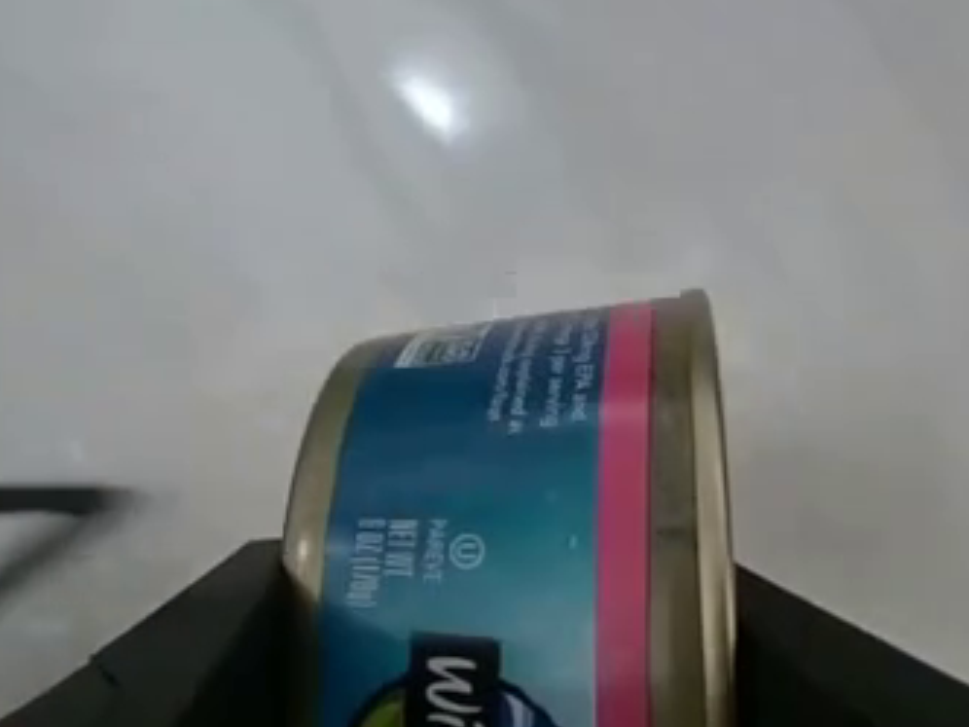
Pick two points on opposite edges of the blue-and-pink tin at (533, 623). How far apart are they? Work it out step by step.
True span ≈ 4.0 cm
Endpoints: (300, 626), (735, 621)
Apparent span = √((735 − 300)² + (626 − 621)²) = 435 px
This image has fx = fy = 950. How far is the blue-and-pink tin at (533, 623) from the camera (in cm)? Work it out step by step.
Distance from the camera = focal length × true span / apparent span = 950 × 4.0 / 435 = 8.7 cm
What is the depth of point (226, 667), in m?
0.075
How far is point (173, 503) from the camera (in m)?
0.317
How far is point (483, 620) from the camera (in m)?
0.085
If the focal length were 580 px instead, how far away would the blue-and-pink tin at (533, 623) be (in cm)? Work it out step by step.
Distance from the camera = focal length × true span / apparent span = 580 × 4.0 / 435 = 5.3 cm
